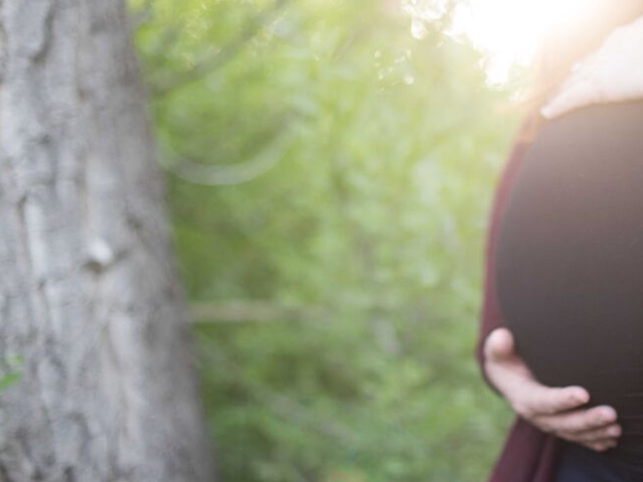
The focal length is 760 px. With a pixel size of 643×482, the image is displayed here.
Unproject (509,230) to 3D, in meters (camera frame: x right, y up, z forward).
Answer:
(0.33, 0.02, 1.29)

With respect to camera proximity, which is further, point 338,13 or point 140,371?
point 338,13

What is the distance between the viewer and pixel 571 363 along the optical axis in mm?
1130

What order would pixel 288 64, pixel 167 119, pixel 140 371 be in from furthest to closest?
pixel 167 119 > pixel 288 64 > pixel 140 371

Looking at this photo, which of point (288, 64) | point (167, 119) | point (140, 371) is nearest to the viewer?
point (140, 371)

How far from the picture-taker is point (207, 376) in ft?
10.8

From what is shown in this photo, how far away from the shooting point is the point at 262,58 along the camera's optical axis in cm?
299

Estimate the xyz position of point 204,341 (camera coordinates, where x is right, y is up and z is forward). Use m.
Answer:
(-0.50, -0.44, 3.40)

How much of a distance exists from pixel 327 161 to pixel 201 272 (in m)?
1.27

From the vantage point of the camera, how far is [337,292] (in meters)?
2.85

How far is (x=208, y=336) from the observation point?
3550 mm

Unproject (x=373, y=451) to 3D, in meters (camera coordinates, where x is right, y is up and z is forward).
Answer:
(0.17, -0.69, 2.46)

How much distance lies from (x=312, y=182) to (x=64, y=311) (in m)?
1.65

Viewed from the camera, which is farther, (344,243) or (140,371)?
(344,243)

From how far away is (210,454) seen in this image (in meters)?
1.90

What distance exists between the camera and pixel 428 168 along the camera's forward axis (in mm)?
2379

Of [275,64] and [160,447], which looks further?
[275,64]

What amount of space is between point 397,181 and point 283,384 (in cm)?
139

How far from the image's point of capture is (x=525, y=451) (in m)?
1.27

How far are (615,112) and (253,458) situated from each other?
226cm

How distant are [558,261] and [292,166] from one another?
221 cm

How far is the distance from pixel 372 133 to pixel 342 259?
0.65 meters

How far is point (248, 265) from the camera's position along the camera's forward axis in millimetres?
3883
